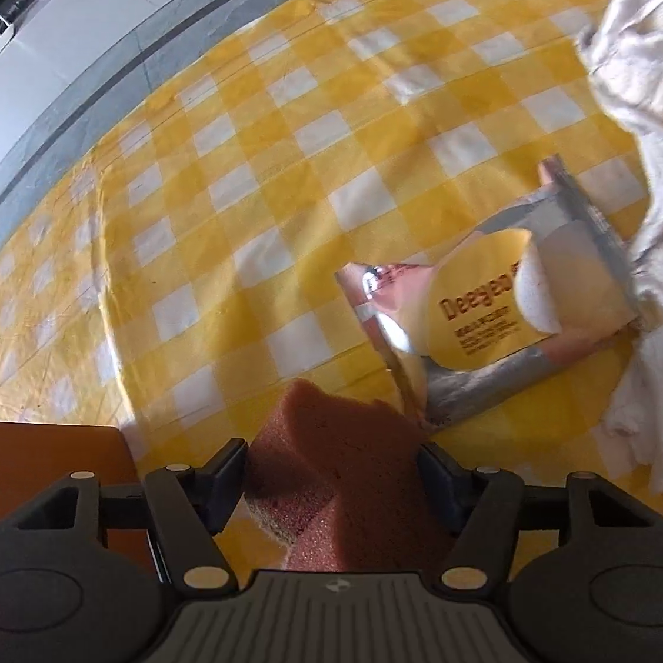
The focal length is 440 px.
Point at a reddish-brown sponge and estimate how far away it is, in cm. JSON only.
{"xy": [335, 471], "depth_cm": 12.1}
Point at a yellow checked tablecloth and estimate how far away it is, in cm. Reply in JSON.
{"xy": [217, 189], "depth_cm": 24.8}
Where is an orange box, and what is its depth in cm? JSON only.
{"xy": [29, 483], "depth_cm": 16.4}
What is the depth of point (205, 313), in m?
0.235
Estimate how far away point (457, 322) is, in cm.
16.4
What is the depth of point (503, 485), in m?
0.093
